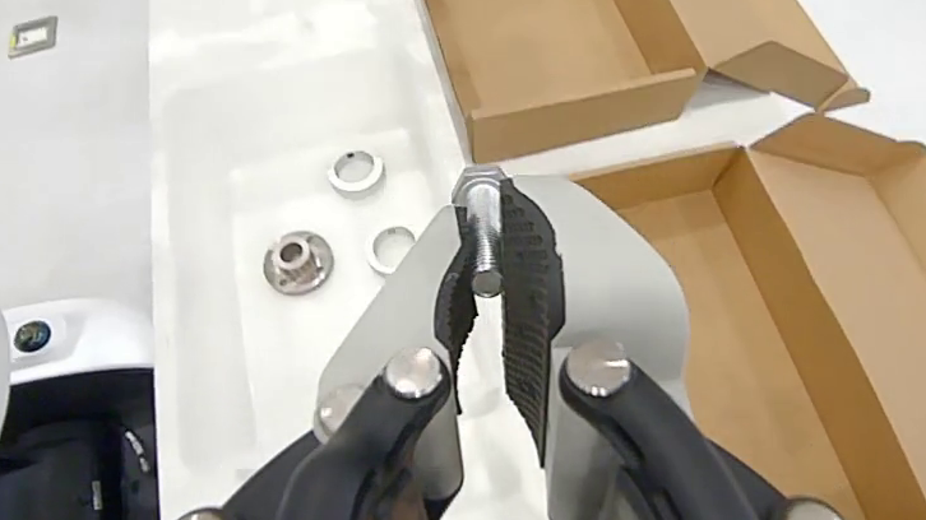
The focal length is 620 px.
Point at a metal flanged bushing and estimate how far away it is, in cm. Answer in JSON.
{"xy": [295, 261], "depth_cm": 51.0}
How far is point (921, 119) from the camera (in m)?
1.50
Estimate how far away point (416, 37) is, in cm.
64.0
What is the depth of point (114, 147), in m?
1.40
